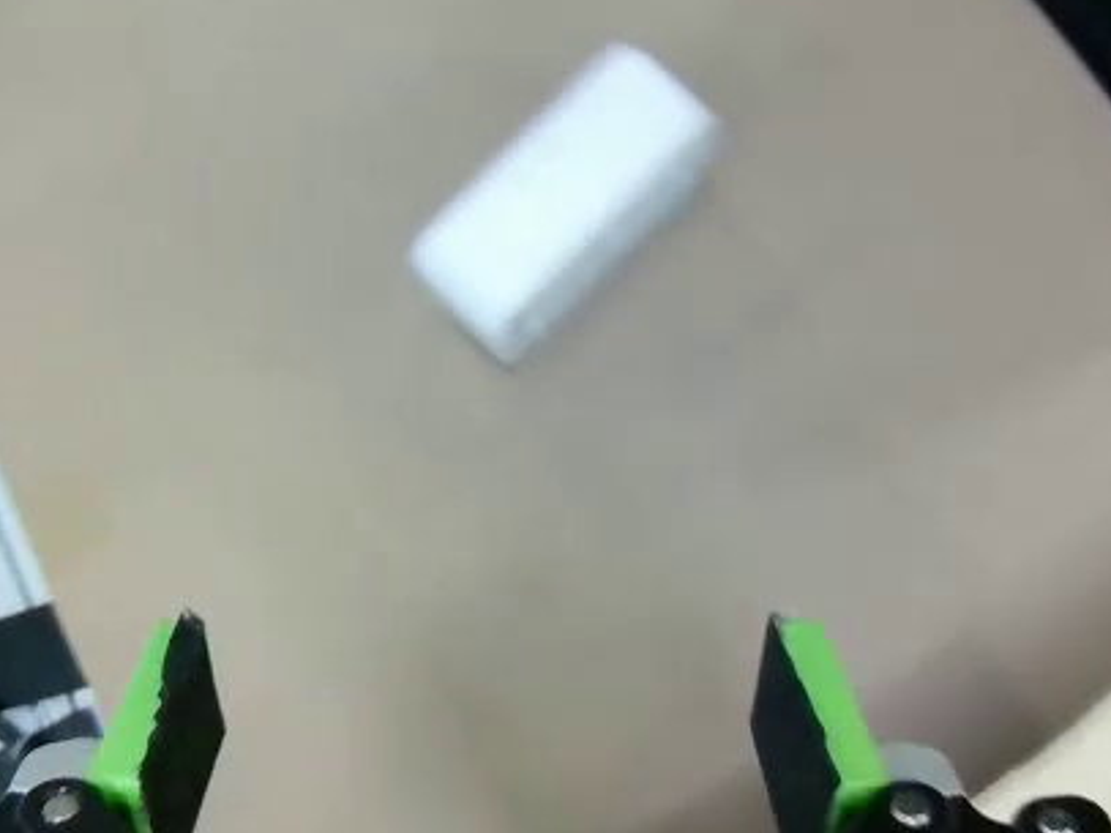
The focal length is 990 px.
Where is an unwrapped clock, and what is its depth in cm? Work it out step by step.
Location: (563, 200)
Opposite edges: (453, 317), (683, 87)
Span in the image = √((683 - 453)² + (317 - 87)²) = 325 px
Actual span ≈ 13.3 cm
Distance from the camera = focal length × actual span / span in the image = 990 × 13.3 / 325 = 40.5 cm
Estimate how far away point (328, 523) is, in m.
0.442
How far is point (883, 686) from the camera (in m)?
0.386
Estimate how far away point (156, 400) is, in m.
0.469
